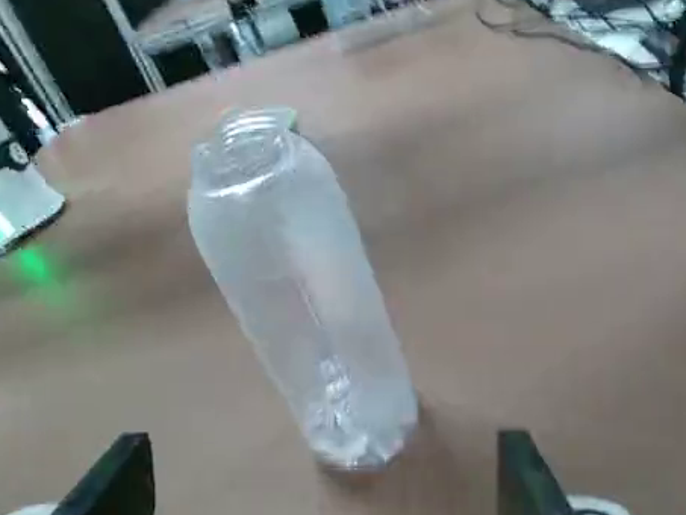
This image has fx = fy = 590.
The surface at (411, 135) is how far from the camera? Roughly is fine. 83 cm, roughly.
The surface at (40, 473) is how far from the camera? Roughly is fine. 51 cm, roughly.
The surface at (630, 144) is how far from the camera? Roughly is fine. 63 cm, roughly.
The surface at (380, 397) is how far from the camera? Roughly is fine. 39 cm, roughly.
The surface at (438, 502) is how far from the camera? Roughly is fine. 37 cm, roughly.
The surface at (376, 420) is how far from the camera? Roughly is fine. 39 cm, roughly.
